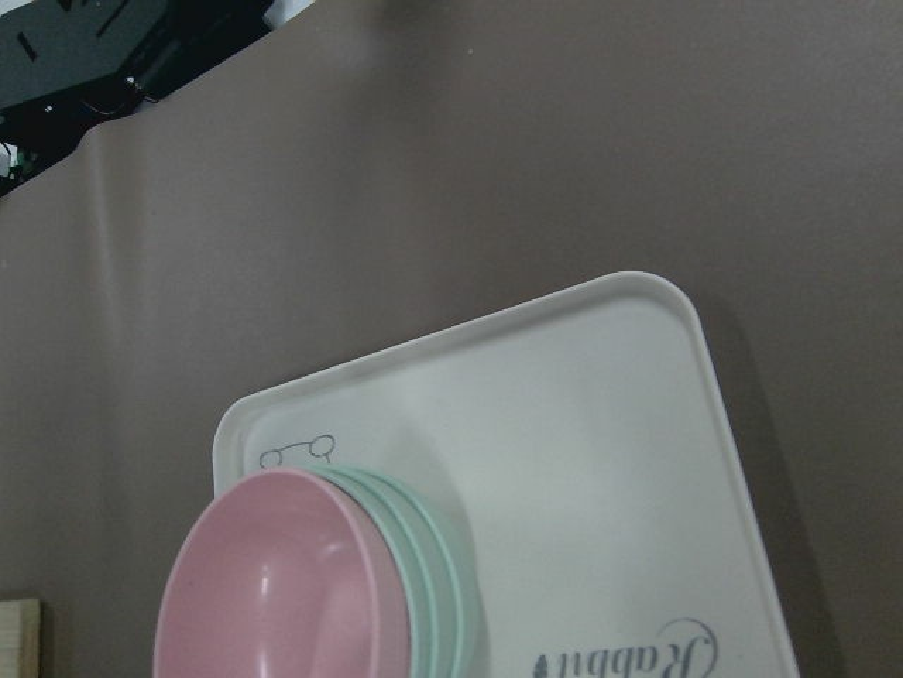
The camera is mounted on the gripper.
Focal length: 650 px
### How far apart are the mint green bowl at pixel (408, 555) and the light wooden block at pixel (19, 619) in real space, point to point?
15.8 in

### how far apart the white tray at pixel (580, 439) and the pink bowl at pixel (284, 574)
6.5 in

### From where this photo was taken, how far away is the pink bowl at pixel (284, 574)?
13.1 in

